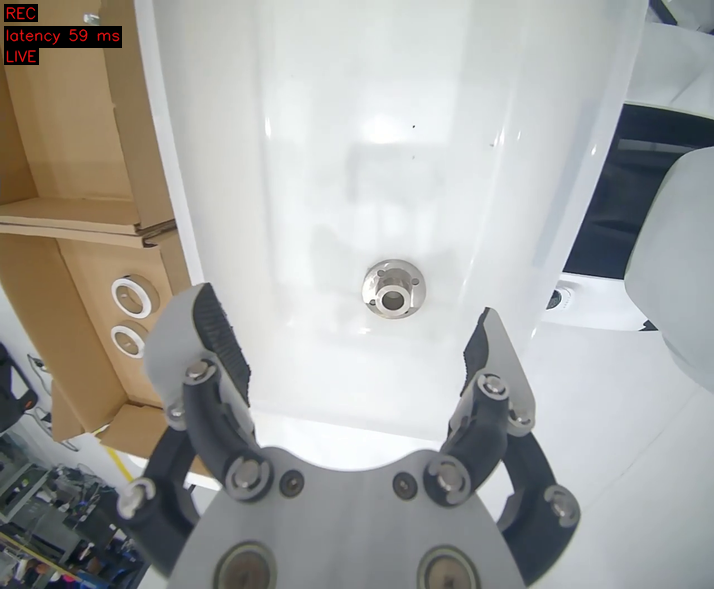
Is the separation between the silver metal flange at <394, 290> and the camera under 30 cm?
yep
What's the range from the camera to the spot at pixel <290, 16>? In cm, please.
16
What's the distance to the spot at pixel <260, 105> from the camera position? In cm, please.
19
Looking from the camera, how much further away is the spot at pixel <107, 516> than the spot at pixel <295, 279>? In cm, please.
216
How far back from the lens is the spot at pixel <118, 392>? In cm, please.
39
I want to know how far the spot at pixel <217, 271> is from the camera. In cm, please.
26
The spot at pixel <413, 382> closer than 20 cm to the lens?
nope
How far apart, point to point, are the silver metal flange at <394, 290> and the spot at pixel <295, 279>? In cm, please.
10
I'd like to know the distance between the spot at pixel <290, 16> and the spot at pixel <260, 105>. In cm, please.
6
